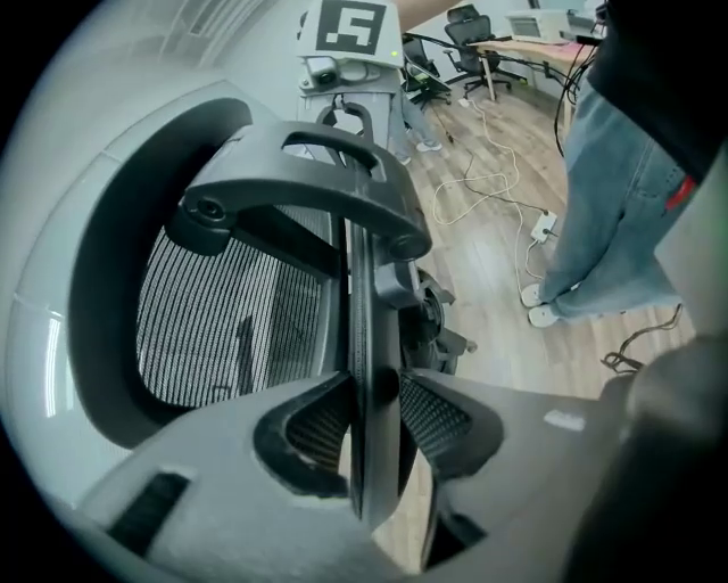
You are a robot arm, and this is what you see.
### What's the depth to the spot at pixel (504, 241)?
It's 852 mm away.

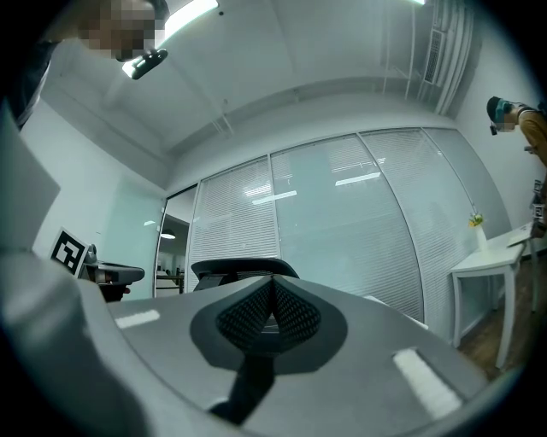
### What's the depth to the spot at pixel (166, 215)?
It's 1880 mm away.

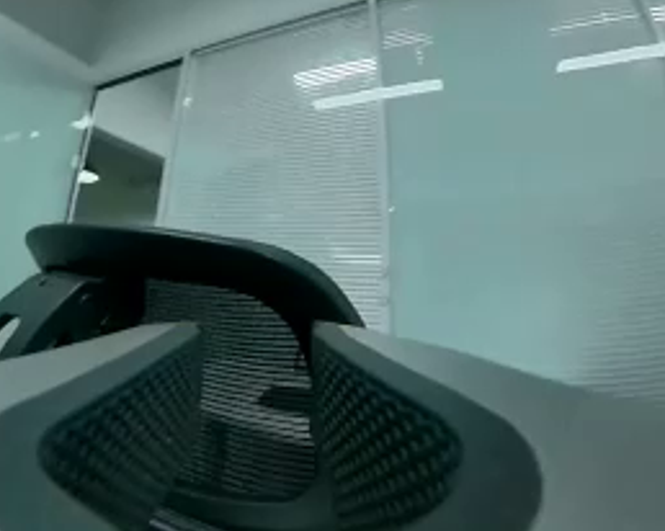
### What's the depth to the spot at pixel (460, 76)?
It's 1328 mm away.

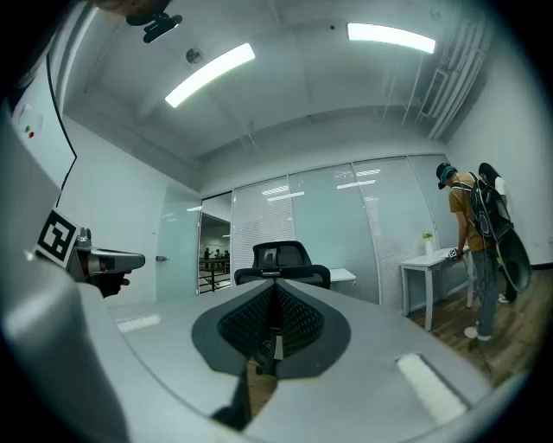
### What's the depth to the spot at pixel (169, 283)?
It's 1694 mm away.

